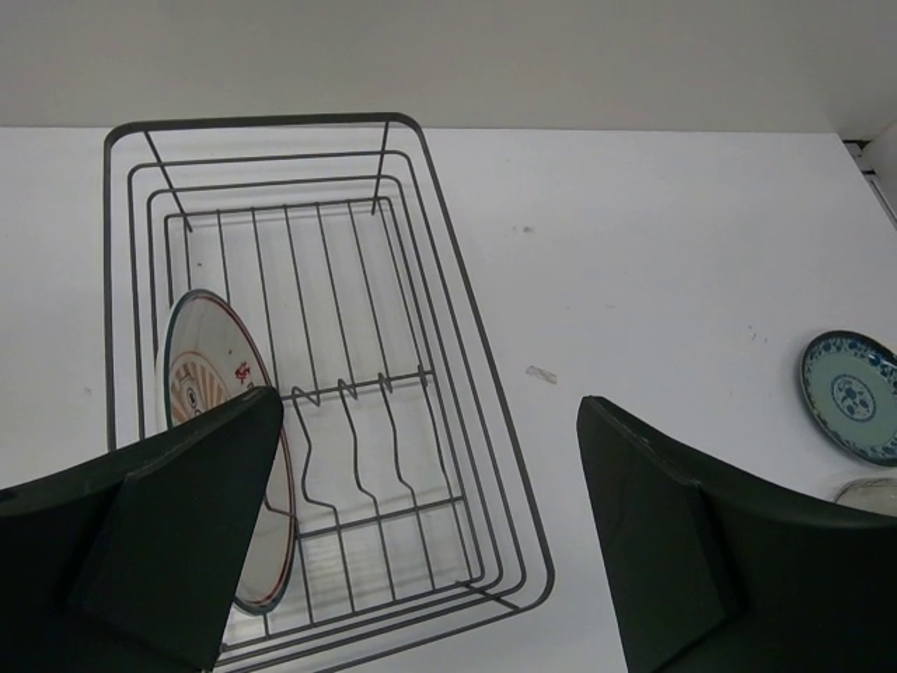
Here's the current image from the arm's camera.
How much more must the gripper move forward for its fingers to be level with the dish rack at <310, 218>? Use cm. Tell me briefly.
The approach depth from the fingertips to the dish rack at <310, 218> is about 35.9 cm.
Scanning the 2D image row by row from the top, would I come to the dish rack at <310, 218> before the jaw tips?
Yes.
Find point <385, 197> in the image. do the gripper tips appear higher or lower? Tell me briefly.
The gripper tips are lower in the image.
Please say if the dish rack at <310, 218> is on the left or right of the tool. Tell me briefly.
Horizontally, the dish rack at <310, 218> is offset from the gripper to the left.
